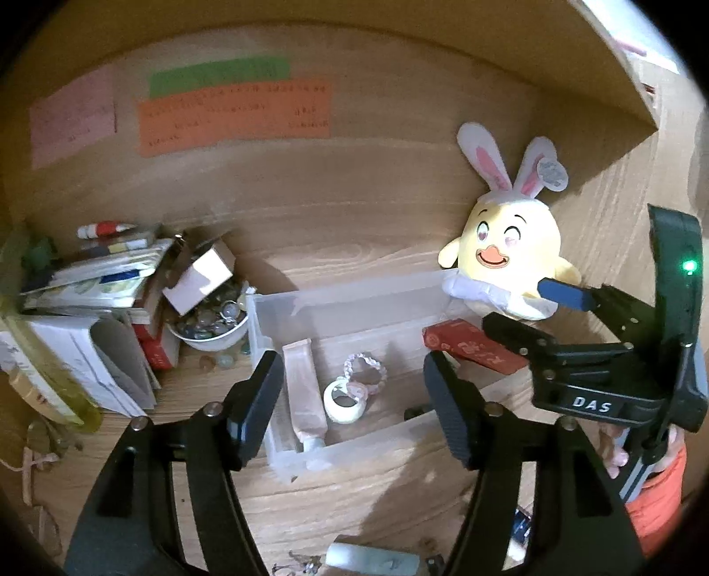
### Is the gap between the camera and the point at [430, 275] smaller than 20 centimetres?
no

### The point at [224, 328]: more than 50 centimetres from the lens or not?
no

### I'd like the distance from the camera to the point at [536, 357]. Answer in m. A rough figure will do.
0.12 metres

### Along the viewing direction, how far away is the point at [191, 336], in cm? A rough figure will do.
23 centimetres

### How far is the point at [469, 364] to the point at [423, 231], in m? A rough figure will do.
0.20 metres

